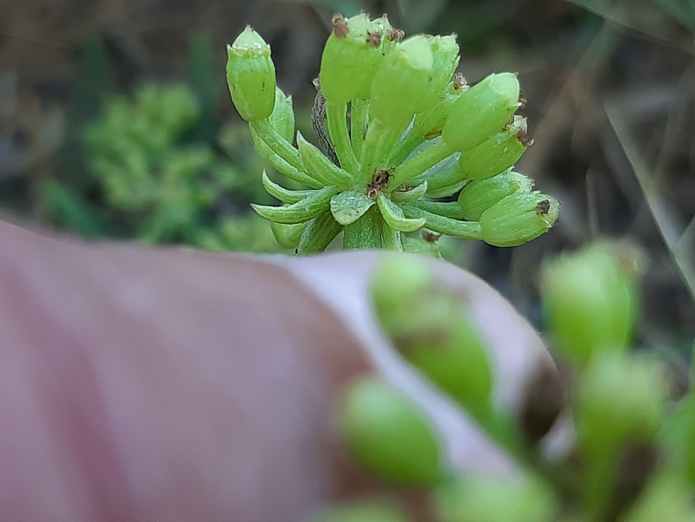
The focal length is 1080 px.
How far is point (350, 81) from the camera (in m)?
0.07
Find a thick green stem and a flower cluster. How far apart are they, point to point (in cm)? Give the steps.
Thick green stem: pixel (341, 136), depth ≈ 6.8 cm
Flower cluster: pixel (391, 144), depth ≈ 6.7 cm
Offset in the image plane ≈ 0.3 cm
Depth offset = 6.8 − 6.7 = 0.1 cm
Distance = √(offset in the image plane² + depth offset²) = √(0.3² + 0.1²) = 0.3 cm
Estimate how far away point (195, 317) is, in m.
0.05
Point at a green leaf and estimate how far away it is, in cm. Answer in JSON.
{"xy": [297, 208], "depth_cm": 6.8}
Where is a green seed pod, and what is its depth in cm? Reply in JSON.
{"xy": [589, 303], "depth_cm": 4.3}
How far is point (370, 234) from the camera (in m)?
0.07
